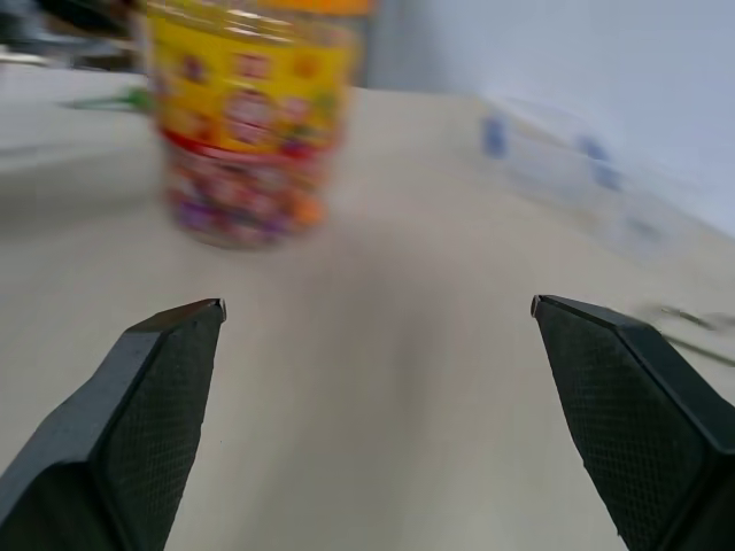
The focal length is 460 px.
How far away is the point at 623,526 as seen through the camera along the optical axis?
0.07 metres

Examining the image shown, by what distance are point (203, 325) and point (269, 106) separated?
0.799 feet

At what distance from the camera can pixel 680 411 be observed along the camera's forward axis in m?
0.06

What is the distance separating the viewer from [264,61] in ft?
0.92

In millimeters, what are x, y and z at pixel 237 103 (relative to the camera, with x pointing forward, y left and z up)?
(291, 80, 110)

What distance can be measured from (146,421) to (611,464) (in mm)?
73

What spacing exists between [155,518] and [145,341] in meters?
0.03

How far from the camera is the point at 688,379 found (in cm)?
6.4

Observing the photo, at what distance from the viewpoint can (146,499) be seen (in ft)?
0.21

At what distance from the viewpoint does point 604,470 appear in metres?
0.07

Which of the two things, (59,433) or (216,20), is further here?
(216,20)

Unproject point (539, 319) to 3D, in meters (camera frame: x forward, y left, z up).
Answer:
(0.103, -0.041, -0.010)

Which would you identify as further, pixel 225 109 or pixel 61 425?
pixel 225 109

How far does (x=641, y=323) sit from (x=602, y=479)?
2.7cm

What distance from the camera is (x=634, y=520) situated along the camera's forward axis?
0.07 meters

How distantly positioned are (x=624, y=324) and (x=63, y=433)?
8.5 cm

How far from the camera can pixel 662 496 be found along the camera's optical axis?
2.46 inches

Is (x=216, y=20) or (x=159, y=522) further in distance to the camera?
(x=216, y=20)

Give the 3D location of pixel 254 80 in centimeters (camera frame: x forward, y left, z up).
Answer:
(28.6, 6.8, 12.3)

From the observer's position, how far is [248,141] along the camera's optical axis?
30.7cm
